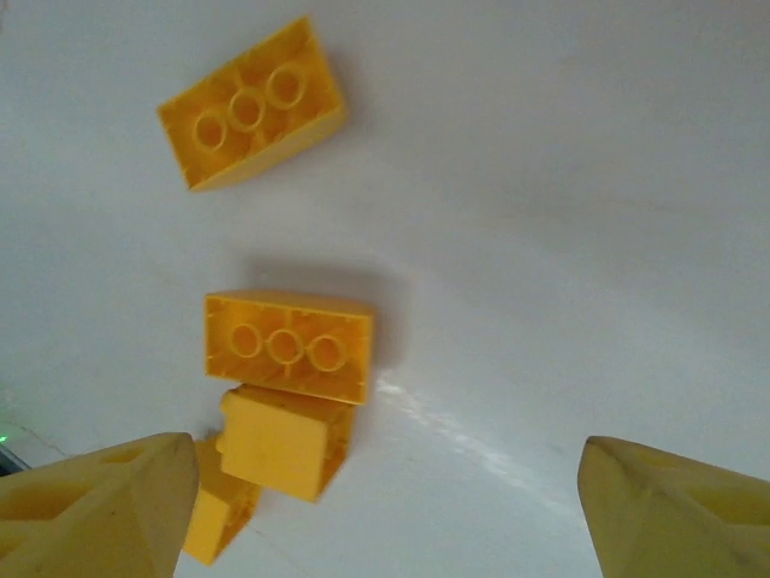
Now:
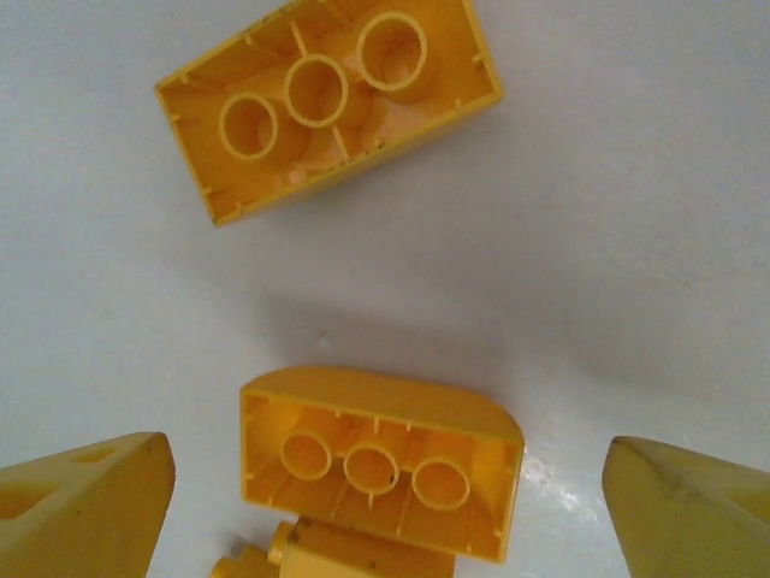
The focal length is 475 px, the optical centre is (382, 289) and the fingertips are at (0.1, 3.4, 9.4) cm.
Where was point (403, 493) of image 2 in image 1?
[308, 367]
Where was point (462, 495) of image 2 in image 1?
[340, 360]
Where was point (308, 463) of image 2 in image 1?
[246, 345]
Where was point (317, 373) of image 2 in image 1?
[257, 292]
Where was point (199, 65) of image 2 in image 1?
[181, 96]
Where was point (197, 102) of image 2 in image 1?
[180, 119]
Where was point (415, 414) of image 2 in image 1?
[311, 306]
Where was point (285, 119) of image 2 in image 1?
[230, 125]
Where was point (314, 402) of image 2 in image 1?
[248, 301]
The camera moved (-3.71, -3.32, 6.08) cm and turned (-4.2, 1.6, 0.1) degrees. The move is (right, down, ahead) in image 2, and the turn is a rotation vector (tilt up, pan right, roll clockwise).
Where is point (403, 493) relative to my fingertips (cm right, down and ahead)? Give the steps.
Same point in image 1: (308, 367)
Lens distortion: small
Without the rotation = (308, 367) rotated by (4.2, -1.6, -0.1) degrees = (295, 332)
Shift in y = 332 − 493 = -161 px
Pixels from centre = 332 − 289 = 43 px
Depth = (focal length × move down − pixels from centre × move ahead) / shift = (475 × (-3.32) − 43 × 6.08) / (-161) = (-1577 − 261.44) / (-161) = -1838.44 / (-161) = 11.4 cm
Right of the camera = (x − centre x) × depth / focal length = (403 − 382) × 11.4 / 475 = 0.5 cm
Down from the camera = (y − centre y) × depth / focal length = (493 − 289) × 11.4 / 475 = 4.9 cm
Offset = (right, down, depth) − fingertips = (0.5, 4.9, 11.4) − (0.1, 3.4, 9.4) = (0.4, 1.5, 2.0) cm
Is that point where the fingertips would close? no
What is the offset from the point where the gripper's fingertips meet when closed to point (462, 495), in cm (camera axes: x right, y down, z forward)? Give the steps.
Same point in image 1: (340, 360)
Lens distortion: small
Without the rotation = (340, 360) rotated by (4.2, -1.6, -0.1) degrees = (327, 325)
Shift in y = 325 − 495 = -170 px
Pixels from centre = 325 − 289 = 36 px
Depth = (focal length × move down − pixels from centre × move ahead) / shift = (475 × (-3.32) − 36 × 6.08) / (-170) = (-1577 − 218.88) / (-170) = -1795.88 / (-170) = 10.6 cm
Right of the camera = (x − centre x) × depth / focal length = (462 − 382) × 10.6 / 475 = 1.8 cm
Down from the camera = (y − centre y) × depth / focal length = (495 − 289) × 10.6 / 475 = 4.6 cm
Offset = (right, down, depth) − fingertips = (1.8, 4.6, 10.6) − (0.1, 3.4, 9.4) = (1.7, 1.2, 1.2) cm
Is that point where the fingertips would close? maybe
